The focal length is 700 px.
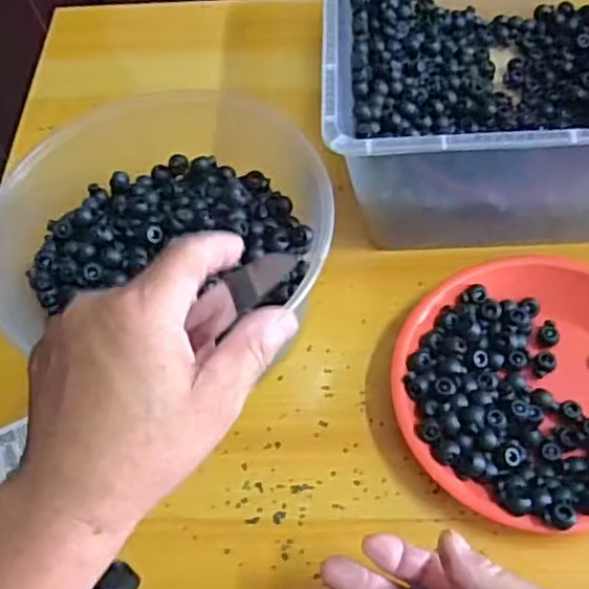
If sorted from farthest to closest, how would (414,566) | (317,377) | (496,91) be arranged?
(496,91) → (317,377) → (414,566)

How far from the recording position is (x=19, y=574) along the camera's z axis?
27.0 cm

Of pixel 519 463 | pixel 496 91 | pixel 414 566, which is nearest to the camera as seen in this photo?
pixel 414 566

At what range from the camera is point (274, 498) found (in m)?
0.464

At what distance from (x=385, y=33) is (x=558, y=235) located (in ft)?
0.748

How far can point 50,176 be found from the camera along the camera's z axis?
0.517m

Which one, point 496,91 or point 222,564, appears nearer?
point 222,564

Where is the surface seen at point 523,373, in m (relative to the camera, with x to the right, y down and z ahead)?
(0.160, 0.055, 0.474)

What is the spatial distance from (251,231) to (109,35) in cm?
31.0

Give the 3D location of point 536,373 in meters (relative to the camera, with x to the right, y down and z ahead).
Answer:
(0.169, 0.055, 0.473)

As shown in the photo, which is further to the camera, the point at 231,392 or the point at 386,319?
the point at 386,319

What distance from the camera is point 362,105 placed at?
1.781 feet

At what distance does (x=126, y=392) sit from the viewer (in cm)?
28.1

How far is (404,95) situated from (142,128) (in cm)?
20.8

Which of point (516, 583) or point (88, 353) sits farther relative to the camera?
point (516, 583)

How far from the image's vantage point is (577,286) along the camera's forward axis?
0.487 metres

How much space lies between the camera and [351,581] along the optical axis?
1.172ft

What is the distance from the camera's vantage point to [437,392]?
45.2 centimetres

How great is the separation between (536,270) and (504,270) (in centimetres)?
2.2

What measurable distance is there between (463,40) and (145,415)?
1.610 feet

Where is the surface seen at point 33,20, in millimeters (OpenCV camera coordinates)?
(-282, -296, 805)

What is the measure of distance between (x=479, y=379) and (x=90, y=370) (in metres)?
0.272

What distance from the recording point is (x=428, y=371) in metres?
0.465
